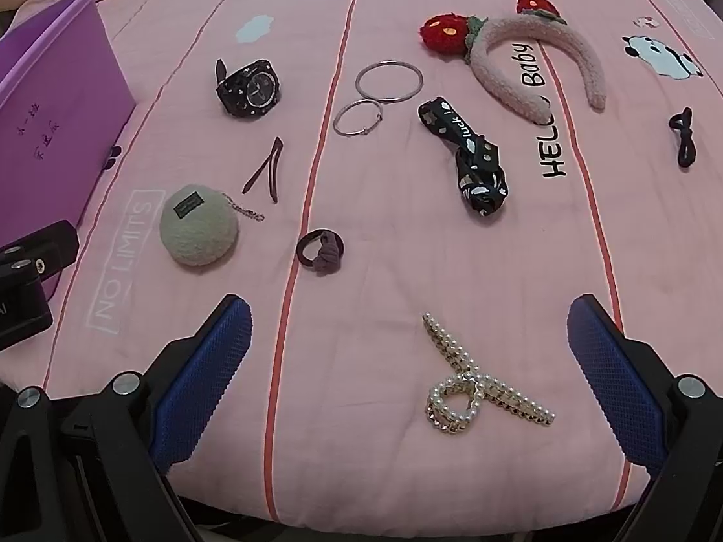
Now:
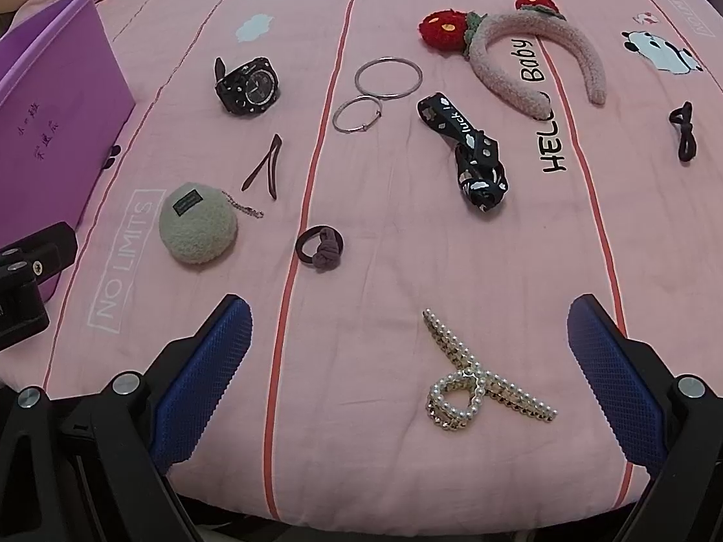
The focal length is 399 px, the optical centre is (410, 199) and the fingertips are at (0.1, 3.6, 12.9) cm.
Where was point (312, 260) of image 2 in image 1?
[313, 264]
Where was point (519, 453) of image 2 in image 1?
[517, 455]
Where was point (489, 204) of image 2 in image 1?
[489, 208]
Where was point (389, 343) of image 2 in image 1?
[388, 344]
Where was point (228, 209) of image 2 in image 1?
[228, 212]
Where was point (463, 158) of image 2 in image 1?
[463, 162]
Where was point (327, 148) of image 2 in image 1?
[328, 151]
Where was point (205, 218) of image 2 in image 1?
[205, 220]
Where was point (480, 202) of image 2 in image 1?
[480, 206]
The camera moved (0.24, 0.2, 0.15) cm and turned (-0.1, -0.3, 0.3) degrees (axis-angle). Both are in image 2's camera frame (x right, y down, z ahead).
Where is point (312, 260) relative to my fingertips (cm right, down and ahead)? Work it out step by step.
Match in image 1: (313, 264)
Lens distortion: small
Corrected for the turn = (313, 264) rotated by (0.1, 0.3, -0.3) degrees = (316, 264)
Parallax in x = 316 − 312 = 4 px, too small to triangulate
Depth by eye ≈ 29.0 cm
Right of the camera ≈ -7.3 cm
Down from the camera ≈ 4.6 cm
Offset = (right, down, depth) − fingertips = (-7.3, 4.6, 29.0) − (0.1, 3.6, 12.9) = (-7.4, 1.0, 16.1) cm
Between the fingers? no
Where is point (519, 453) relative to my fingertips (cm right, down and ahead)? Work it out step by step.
Match in image 1: (517, 455)
Lens distortion: too large to triangulate
Depth by eye ≈ 21.3 cm
Right of the camera ≈ 7.1 cm
Down from the camera ≈ 16.5 cm
Offset = (right, down, depth) − fingertips = (7.1, 16.5, 21.3) − (0.1, 3.6, 12.9) = (7.0, 12.9, 8.4) cm
Between the fingers? no
